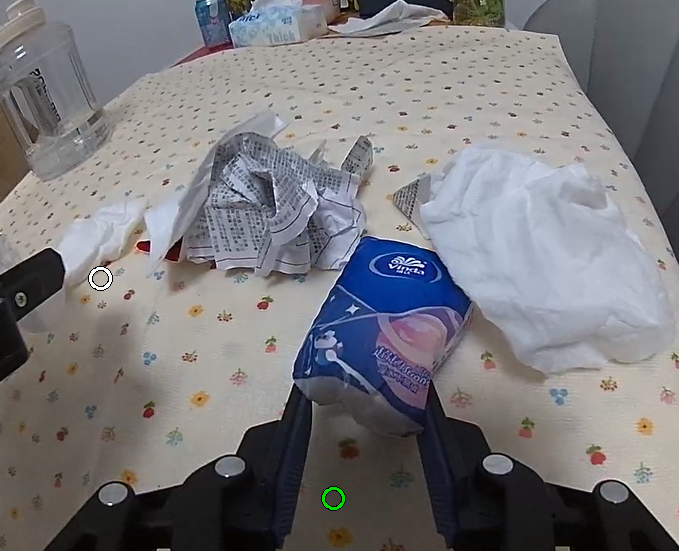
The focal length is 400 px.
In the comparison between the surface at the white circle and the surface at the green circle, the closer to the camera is the surface at the green circle.
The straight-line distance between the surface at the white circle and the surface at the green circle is 19.6 centimeters.
